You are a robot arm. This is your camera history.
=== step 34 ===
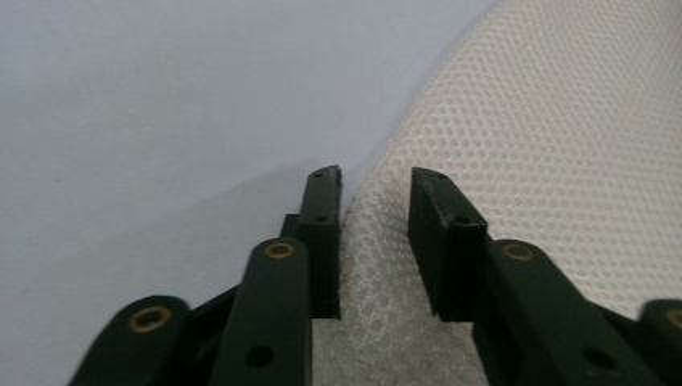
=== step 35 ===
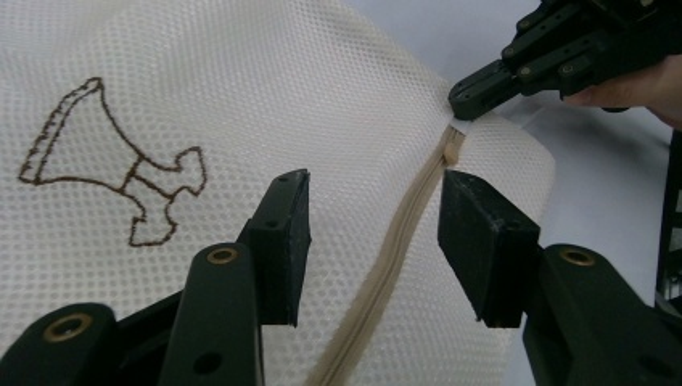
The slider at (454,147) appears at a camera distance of 23 centimeters.
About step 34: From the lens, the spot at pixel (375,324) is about 9 centimeters away.
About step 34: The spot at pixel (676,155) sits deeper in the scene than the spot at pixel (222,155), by 4 centimeters.
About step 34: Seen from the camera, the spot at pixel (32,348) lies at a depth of 9 centimeters.
